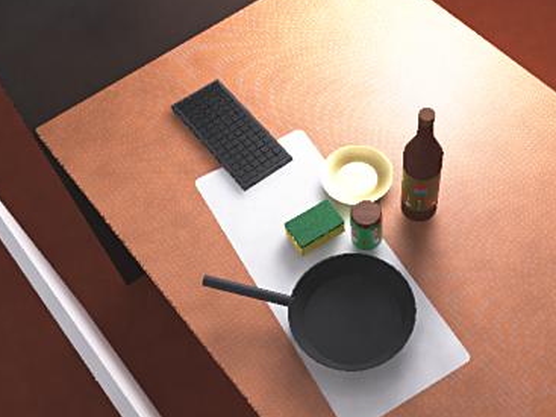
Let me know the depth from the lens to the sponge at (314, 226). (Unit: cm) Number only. 149
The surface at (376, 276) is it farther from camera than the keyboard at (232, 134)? Nope.
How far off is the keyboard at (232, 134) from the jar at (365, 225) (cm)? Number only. 42
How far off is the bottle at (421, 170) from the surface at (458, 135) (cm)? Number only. 31
